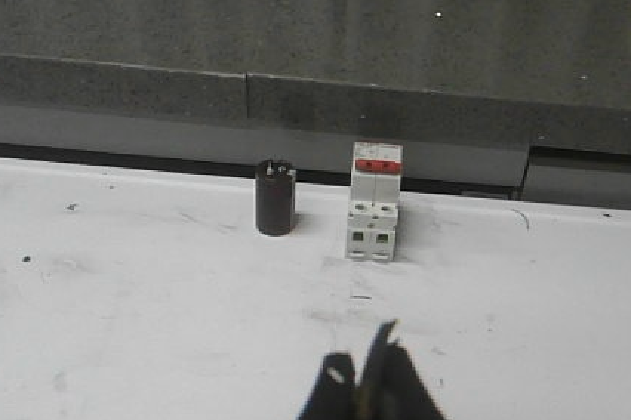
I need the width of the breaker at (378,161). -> 1.3 in
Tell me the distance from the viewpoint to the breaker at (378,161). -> 20.0 in
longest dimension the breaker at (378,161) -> 3.3 in
